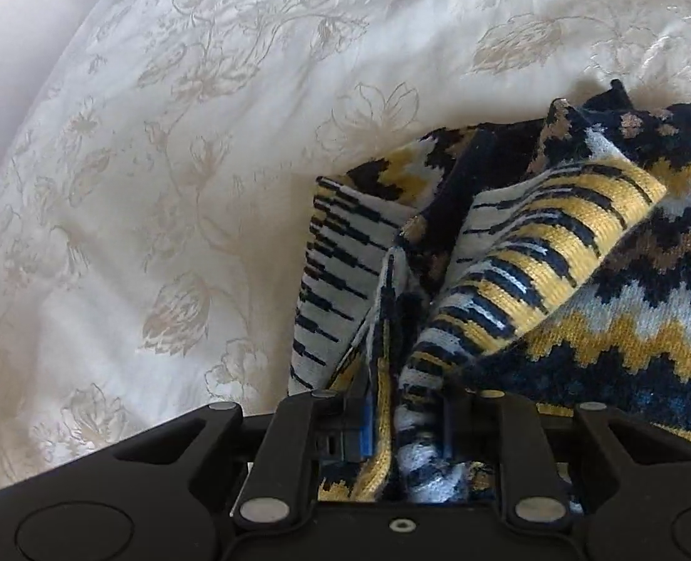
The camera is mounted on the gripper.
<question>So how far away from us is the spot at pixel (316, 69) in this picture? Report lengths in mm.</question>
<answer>282</answer>
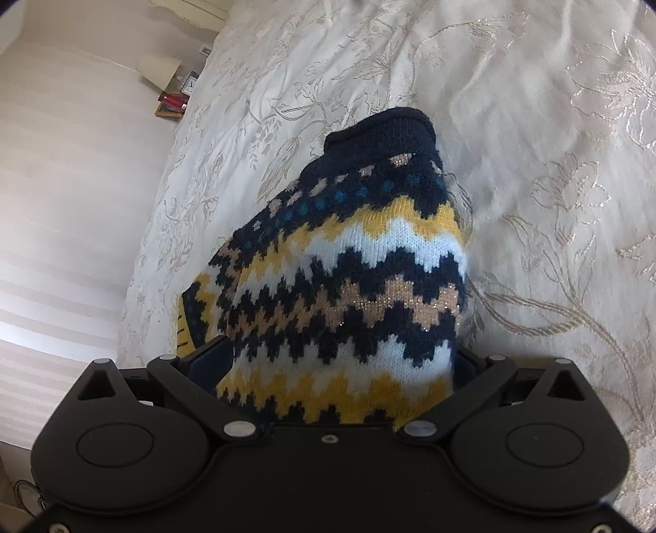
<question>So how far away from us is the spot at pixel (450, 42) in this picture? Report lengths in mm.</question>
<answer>135</answer>
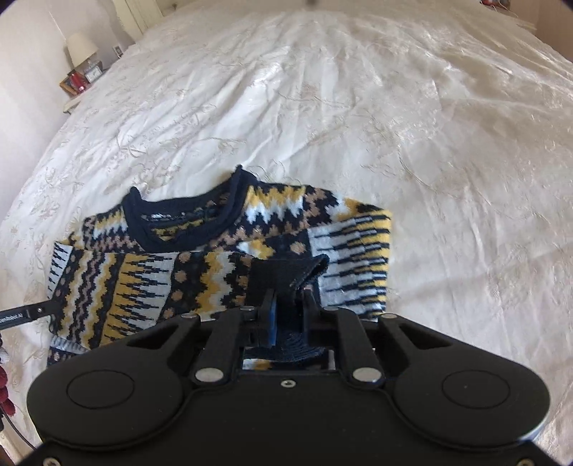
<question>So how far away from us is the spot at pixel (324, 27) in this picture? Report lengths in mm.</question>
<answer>520</answer>
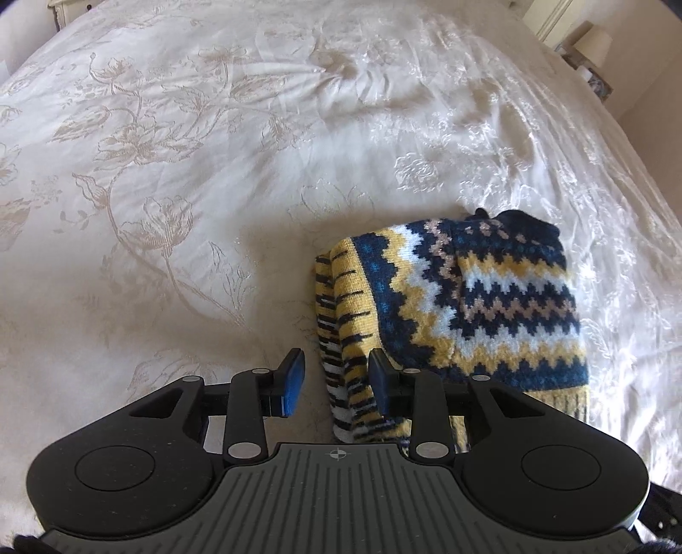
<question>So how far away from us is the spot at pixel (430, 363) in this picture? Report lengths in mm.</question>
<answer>173</answer>
